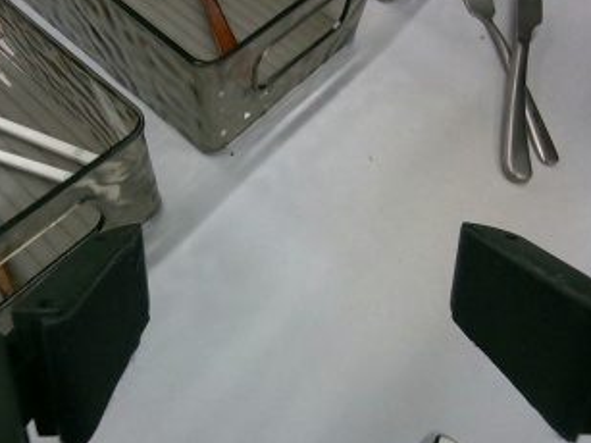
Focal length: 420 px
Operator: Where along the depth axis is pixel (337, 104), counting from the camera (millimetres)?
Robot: 280 mm
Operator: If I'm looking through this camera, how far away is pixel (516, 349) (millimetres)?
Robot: 84 mm
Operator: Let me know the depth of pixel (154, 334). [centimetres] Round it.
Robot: 21 cm
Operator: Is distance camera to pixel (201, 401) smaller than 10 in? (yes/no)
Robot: Yes
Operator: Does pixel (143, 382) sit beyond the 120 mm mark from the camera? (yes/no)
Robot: Yes
